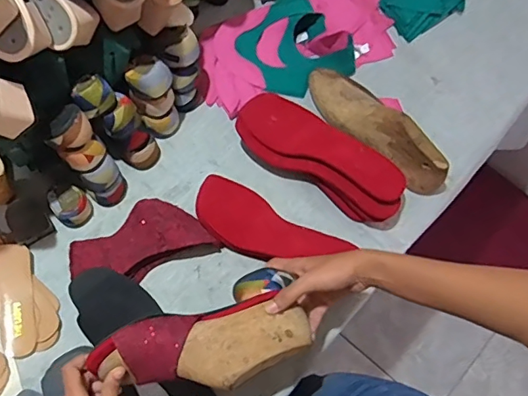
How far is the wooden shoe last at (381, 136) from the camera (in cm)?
69.5
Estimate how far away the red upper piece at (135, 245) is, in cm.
67.7
